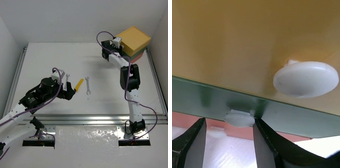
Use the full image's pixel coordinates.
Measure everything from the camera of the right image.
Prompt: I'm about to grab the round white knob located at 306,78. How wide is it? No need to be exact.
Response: 22 mm.

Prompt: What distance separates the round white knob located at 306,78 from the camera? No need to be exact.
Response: 66 mm.

